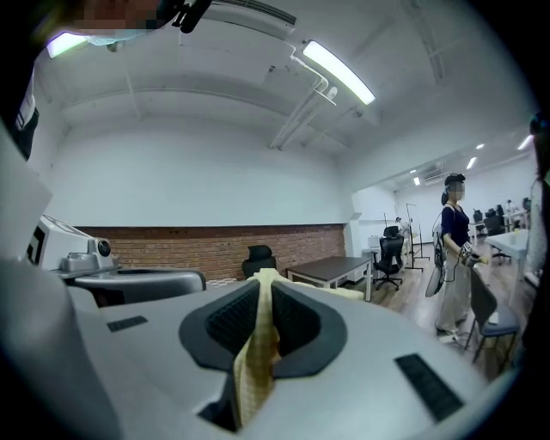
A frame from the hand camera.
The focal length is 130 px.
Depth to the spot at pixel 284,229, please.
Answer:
196.6cm.
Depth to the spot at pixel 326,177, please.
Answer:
244.4cm.
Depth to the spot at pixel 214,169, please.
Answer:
151.9cm.
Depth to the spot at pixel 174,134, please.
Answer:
132.2cm.
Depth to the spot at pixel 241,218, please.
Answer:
158.5cm.
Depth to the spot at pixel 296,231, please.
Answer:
205.4cm.
